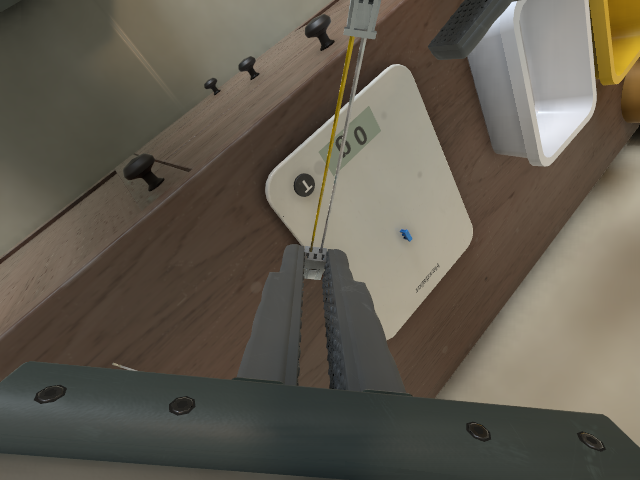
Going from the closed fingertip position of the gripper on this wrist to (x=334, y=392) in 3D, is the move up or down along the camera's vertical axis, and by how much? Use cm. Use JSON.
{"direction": "down", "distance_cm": 1.8}

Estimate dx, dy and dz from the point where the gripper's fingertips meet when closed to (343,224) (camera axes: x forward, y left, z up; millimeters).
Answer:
(88, -24, 29)

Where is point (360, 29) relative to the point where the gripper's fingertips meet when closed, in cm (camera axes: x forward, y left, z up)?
(-12.2, -1.4, 6.8)

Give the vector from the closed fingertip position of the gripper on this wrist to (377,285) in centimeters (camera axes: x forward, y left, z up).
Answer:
(12.6, -5.9, -2.8)

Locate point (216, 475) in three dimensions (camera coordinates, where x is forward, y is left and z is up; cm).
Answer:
(5.4, 1.6, -3.7)

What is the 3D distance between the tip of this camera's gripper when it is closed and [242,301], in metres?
0.101

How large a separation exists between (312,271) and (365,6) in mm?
150

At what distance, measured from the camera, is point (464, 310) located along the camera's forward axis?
456 mm

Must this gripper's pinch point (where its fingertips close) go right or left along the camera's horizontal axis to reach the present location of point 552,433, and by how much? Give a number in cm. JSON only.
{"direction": "right", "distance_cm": 5.2}

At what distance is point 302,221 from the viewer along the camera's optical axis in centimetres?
27.4

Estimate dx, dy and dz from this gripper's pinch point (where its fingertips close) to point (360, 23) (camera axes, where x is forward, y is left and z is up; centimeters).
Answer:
(-12.3, -1.4, 6.8)

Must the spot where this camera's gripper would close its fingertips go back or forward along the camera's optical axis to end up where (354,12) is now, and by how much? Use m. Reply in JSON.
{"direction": "back", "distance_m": 0.125}

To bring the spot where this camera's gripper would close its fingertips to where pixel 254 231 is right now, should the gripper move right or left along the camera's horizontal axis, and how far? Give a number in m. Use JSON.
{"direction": "left", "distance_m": 0.048}

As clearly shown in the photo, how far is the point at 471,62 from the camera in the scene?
1.143 ft

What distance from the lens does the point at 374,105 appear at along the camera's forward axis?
11.20 inches

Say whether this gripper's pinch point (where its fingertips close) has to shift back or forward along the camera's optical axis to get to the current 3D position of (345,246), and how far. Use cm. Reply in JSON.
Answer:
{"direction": "forward", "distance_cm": 9.5}

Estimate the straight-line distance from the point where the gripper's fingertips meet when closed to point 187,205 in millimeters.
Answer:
103

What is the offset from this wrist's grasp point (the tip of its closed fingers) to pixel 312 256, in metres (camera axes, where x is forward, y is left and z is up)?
(-0.006, 0.001, 0.006)
